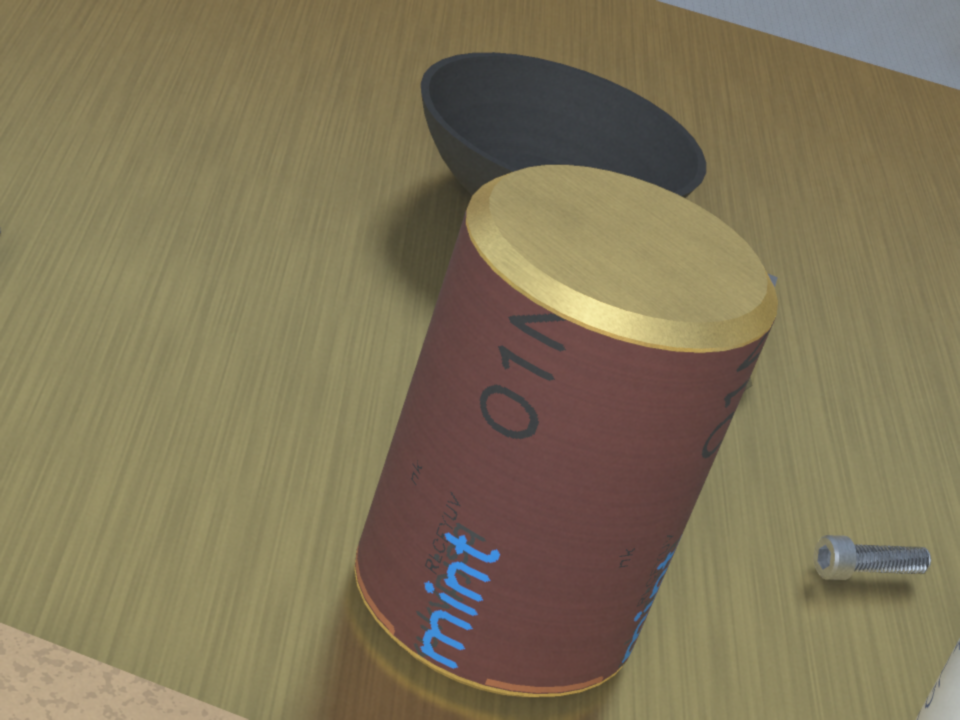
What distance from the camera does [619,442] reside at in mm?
431

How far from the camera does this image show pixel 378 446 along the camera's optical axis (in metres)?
0.546

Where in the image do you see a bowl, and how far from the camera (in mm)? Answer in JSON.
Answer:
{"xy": [550, 123], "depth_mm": 727}

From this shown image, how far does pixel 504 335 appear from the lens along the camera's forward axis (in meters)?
0.427

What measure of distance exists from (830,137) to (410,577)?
42.5cm

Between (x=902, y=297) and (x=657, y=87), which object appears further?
(x=657, y=87)

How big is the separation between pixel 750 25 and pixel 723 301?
3.292 metres

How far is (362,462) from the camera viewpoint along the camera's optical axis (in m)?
0.538

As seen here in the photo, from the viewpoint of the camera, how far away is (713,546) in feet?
1.811

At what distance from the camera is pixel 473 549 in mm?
450

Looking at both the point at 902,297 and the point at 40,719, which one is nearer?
the point at 40,719

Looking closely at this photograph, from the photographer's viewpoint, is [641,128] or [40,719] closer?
[40,719]

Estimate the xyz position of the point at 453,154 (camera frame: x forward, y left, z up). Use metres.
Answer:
(0.658, 0.009, 0.068)

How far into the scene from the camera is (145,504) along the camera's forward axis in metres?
0.496

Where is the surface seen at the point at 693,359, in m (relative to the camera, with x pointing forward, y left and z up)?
(0.422, -0.046, 0.000)

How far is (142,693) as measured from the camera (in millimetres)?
380

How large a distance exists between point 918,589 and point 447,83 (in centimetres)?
25.4

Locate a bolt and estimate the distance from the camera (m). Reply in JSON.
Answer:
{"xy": [866, 558], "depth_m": 0.553}

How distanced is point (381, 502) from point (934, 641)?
0.557 ft
